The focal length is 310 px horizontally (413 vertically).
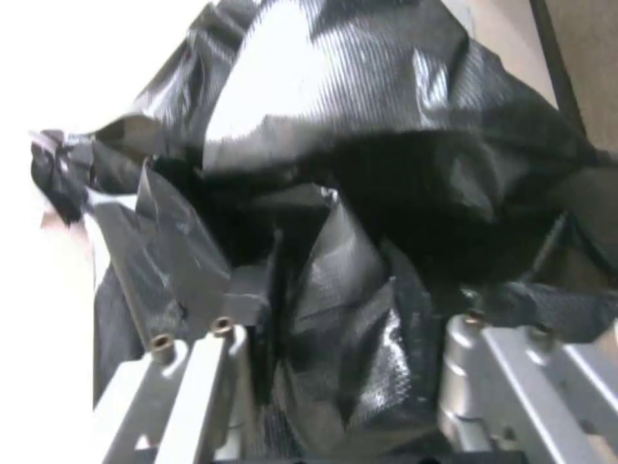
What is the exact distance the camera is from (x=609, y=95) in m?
0.609

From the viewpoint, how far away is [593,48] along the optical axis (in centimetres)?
65.0

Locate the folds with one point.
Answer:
(347, 302)
